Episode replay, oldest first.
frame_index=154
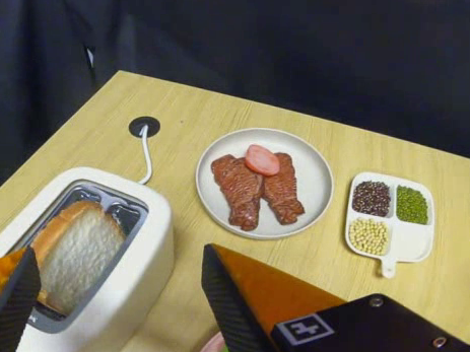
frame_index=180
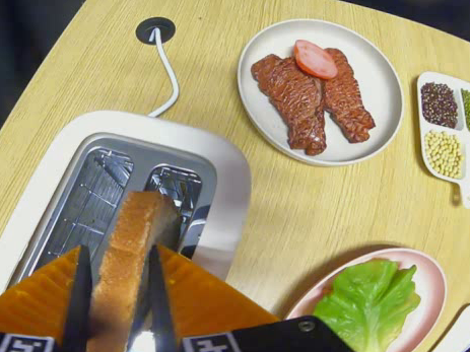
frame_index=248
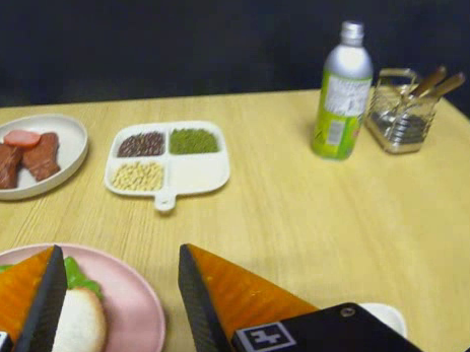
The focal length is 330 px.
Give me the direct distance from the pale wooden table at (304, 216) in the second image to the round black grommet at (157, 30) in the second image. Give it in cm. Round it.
34
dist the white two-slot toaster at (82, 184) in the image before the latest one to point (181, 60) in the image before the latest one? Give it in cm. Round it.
28
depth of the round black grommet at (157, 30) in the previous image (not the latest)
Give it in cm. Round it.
41
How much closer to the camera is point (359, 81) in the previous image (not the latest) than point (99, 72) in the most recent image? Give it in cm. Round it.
26
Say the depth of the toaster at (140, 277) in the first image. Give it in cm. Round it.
23
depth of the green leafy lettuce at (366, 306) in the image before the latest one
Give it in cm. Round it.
28
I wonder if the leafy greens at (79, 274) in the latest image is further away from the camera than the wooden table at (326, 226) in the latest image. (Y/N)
N.
